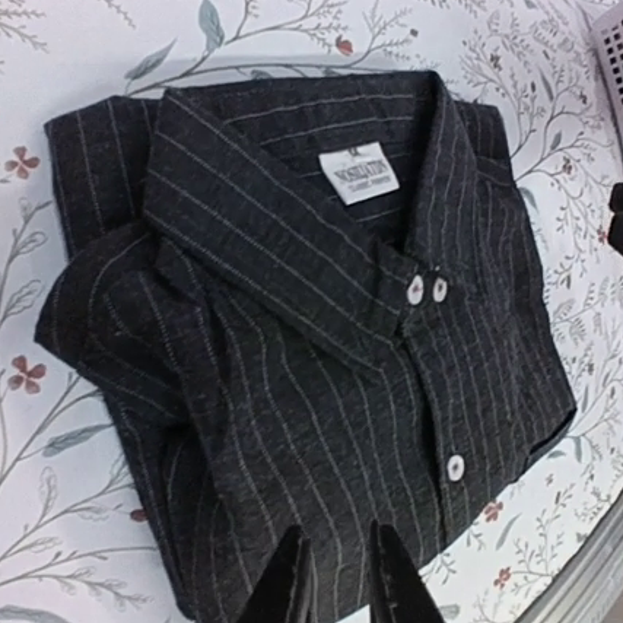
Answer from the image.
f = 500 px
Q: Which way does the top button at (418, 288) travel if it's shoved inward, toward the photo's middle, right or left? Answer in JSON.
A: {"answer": "left"}
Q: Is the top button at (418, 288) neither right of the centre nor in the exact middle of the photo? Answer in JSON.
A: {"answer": "no"}
